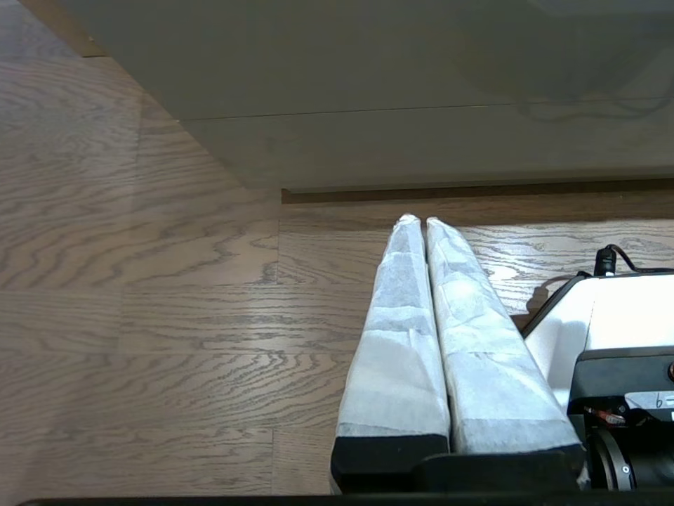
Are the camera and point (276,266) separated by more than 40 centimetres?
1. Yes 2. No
1

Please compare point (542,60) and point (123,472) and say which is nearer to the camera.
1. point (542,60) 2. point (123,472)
1

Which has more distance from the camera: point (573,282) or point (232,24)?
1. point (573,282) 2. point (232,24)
1

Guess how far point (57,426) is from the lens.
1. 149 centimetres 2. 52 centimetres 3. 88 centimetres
3

